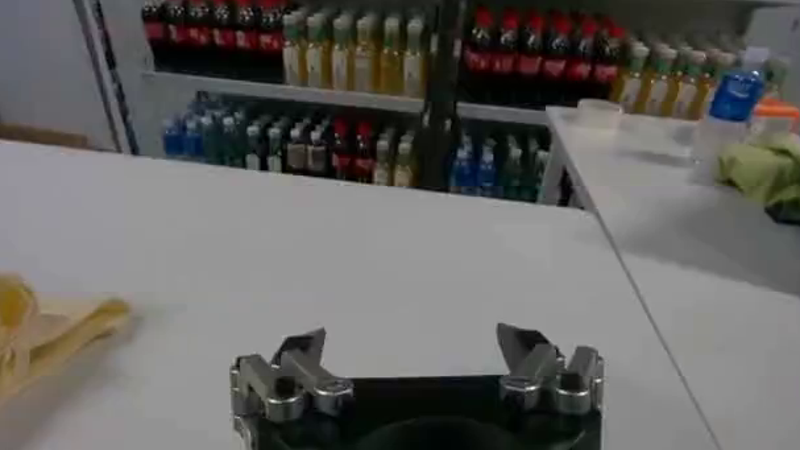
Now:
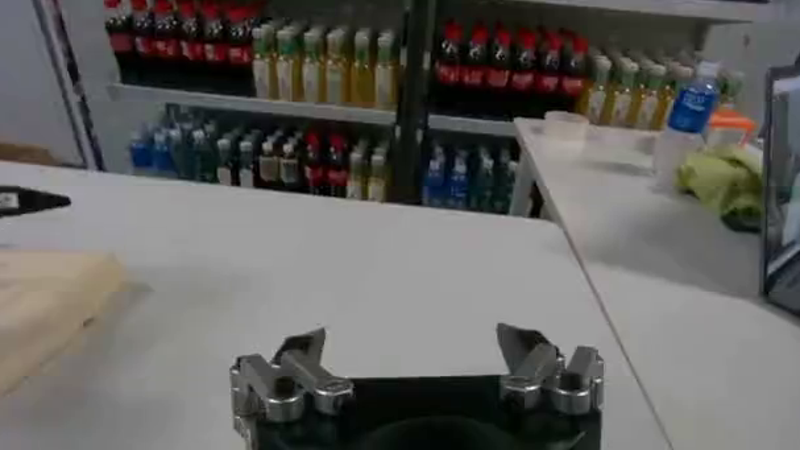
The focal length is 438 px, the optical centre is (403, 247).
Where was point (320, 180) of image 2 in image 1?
[348, 168]
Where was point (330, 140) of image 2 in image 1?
[357, 128]
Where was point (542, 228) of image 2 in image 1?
[575, 218]
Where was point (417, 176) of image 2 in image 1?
[445, 166]
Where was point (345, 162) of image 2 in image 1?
[373, 150]
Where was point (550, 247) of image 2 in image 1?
[583, 237]
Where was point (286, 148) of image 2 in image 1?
[314, 135]
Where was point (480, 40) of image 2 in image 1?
[512, 26]
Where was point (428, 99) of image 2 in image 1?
[458, 87]
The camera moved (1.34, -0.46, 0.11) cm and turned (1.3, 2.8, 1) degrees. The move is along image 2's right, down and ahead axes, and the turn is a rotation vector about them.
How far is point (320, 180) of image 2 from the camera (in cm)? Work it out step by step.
In image 1: (348, 168)
Lens distortion: small
With the camera's turn undone = (348, 168) rotated by (-1.3, -2.8, -1) degrees = (325, 179)
Parallax in x = 325 - 320 = 5 px, too small to triangulate
Depth ≈ 141.1 cm
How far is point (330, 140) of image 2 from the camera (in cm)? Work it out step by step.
In image 1: (357, 128)
Lens distortion: small
With the camera's turn undone = (357, 128) rotated by (-1.3, -2.8, -1) degrees = (334, 139)
Parallax in x = 334 - 330 = 4 px, too small to triangulate
Depth ≈ 139.0 cm
